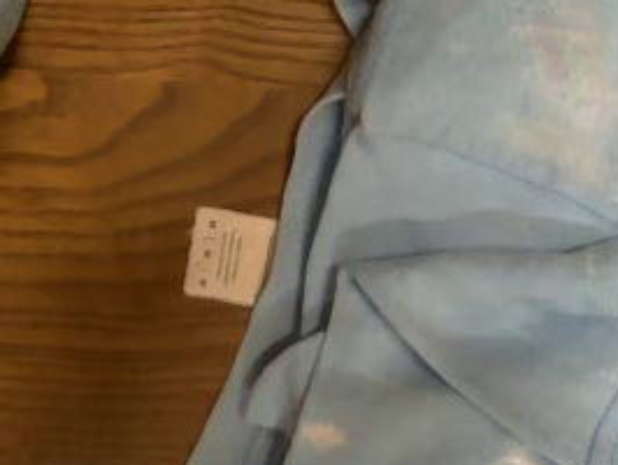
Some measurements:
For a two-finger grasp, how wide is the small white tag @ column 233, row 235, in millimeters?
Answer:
22 mm
